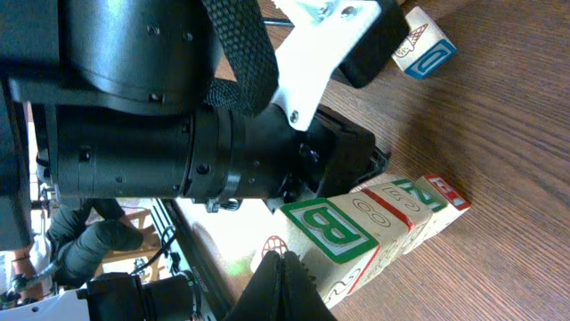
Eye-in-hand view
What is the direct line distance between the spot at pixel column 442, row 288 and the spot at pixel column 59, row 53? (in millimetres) I'd say 245 millimetres.
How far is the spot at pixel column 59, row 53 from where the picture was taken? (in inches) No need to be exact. Roughly 3 inches.
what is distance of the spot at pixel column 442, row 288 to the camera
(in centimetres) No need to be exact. 20 centimetres or so.
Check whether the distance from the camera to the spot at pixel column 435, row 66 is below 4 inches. no
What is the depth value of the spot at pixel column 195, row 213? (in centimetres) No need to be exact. That's 46 centimetres.
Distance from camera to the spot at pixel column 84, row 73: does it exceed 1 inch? yes
